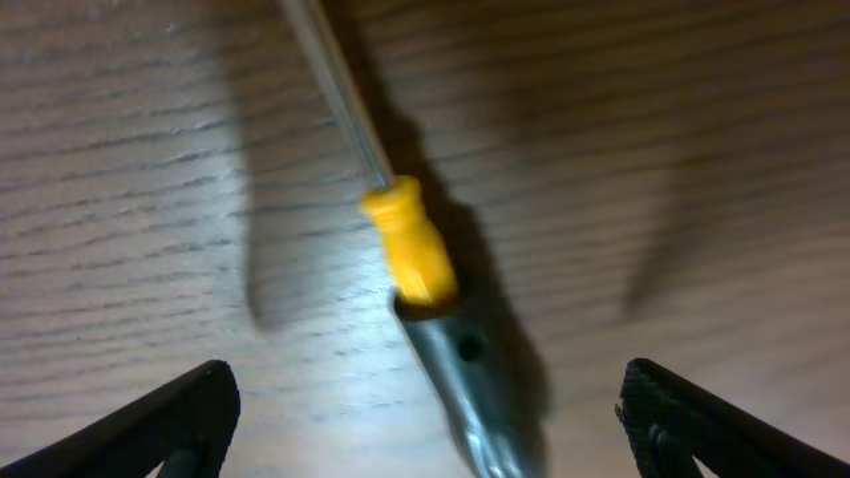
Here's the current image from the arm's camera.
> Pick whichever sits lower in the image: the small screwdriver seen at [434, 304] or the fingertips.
In the image, the fingertips appear lower than the small screwdriver seen at [434, 304].
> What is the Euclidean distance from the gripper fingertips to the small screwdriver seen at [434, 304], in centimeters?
The small screwdriver seen at [434, 304] sits 2.4 centimeters from the gripper's fingertips.
